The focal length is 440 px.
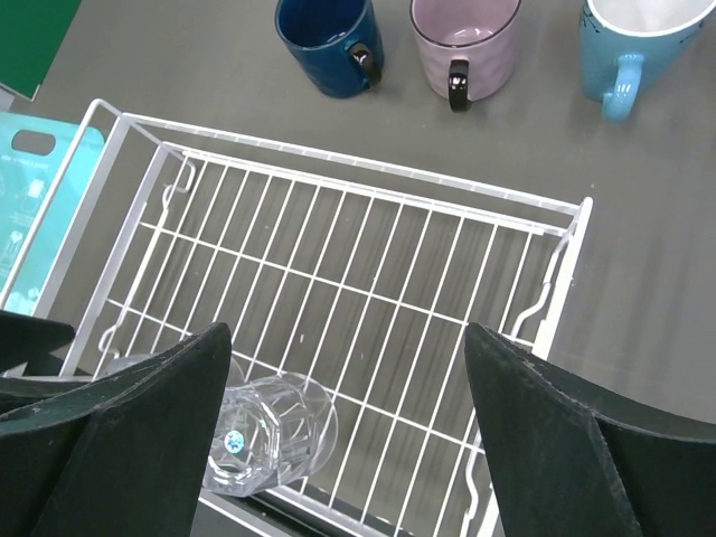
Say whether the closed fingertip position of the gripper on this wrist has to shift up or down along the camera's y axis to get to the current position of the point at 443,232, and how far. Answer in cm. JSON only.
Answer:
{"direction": "up", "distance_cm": 5.7}

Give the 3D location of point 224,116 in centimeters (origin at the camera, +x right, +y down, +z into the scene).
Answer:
(-15.3, -17.8, 50.1)

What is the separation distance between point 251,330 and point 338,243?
0.122 metres

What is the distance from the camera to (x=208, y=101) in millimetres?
513

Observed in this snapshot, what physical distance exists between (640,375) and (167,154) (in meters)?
0.500

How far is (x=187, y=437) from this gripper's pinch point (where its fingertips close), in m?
0.060

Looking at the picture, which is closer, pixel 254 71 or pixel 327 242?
pixel 327 242

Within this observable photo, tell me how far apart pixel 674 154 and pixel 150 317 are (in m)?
0.518

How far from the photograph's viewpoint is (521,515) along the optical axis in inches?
3.91

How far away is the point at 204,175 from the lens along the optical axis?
0.491 metres

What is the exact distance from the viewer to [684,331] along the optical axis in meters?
0.331

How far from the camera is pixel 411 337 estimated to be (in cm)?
38.7

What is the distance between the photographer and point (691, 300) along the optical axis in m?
0.334

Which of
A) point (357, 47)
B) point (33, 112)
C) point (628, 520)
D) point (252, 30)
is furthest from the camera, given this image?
point (33, 112)

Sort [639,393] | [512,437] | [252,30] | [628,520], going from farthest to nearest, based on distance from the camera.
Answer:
1. [252,30]
2. [639,393]
3. [512,437]
4. [628,520]

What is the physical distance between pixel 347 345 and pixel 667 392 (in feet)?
0.837

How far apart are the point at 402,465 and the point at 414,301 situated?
0.140 meters

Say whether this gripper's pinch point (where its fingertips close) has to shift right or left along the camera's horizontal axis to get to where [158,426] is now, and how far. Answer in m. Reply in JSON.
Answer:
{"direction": "left", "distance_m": 0.039}

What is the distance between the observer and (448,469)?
355mm

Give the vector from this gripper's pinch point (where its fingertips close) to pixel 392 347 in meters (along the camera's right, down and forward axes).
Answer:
(0.034, 0.047, 0.242)

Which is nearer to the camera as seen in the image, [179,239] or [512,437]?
[512,437]

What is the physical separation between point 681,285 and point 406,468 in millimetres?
263

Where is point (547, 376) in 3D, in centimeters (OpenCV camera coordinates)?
(4.2, 2.3, 9.6)

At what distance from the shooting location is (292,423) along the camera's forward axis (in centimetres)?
27.6

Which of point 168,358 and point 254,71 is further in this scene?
point 254,71

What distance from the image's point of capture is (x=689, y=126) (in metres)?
0.361

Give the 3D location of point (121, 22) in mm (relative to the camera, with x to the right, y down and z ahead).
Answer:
(-321, -338, 587)
